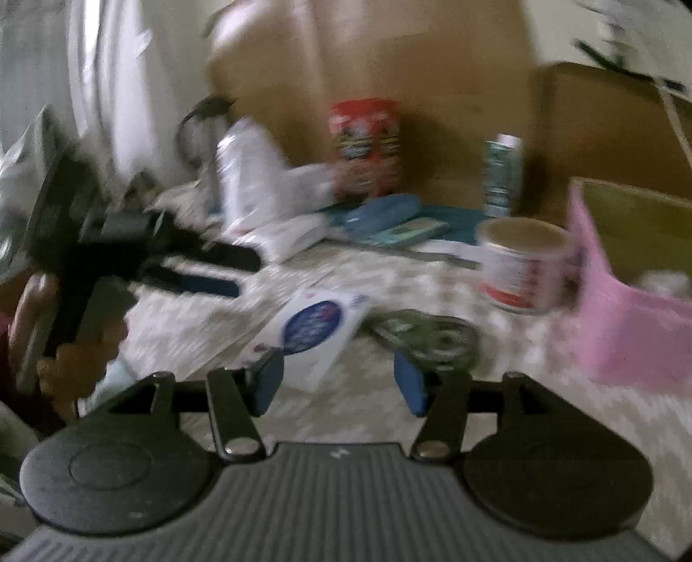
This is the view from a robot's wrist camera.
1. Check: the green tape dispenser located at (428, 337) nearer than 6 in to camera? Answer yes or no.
No
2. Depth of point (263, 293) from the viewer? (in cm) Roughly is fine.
About 29 cm
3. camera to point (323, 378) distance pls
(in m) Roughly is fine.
About 0.19 m
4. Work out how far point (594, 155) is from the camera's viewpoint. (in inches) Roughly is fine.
About 13 in
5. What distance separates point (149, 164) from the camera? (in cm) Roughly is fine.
About 75 cm
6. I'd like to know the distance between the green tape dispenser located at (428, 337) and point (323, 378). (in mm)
About 69 mm
